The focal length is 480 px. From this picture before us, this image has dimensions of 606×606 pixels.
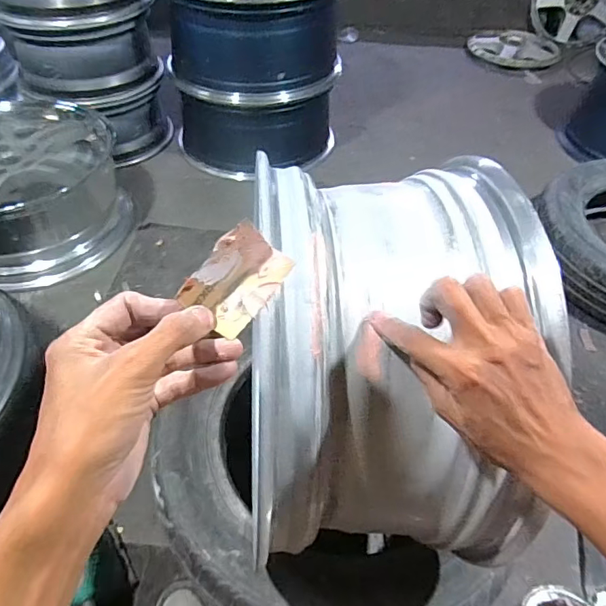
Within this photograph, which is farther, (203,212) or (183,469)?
(203,212)

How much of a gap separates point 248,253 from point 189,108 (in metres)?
1.355

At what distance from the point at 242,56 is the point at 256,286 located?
1.058 meters

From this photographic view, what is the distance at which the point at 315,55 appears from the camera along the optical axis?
1.286 meters

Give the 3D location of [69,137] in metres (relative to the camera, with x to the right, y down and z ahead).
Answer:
(-0.580, -0.411, 1.152)

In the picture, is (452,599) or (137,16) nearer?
(452,599)

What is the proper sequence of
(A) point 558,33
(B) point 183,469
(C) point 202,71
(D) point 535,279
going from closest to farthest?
(D) point 535,279 < (B) point 183,469 < (C) point 202,71 < (A) point 558,33

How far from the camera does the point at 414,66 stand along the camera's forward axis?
1.825m

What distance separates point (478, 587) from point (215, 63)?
49.00 inches

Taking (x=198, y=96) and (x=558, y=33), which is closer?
(x=198, y=96)

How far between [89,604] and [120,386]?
1.645 ft

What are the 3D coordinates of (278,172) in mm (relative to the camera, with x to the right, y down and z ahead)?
(-25, -134, 490)

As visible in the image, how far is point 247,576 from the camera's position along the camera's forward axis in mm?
563

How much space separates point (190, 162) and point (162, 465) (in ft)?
3.672

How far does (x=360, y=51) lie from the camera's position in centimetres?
188.0

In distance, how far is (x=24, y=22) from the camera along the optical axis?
1.196 metres

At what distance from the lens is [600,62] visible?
139.8cm

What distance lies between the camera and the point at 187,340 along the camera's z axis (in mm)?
270

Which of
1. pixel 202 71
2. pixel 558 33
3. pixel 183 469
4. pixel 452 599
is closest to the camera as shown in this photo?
pixel 452 599

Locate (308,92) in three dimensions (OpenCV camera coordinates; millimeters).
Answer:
(13, -608, 1383)

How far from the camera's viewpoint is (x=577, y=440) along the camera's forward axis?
320 mm

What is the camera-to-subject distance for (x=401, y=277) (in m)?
0.420

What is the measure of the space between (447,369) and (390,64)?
1800 millimetres
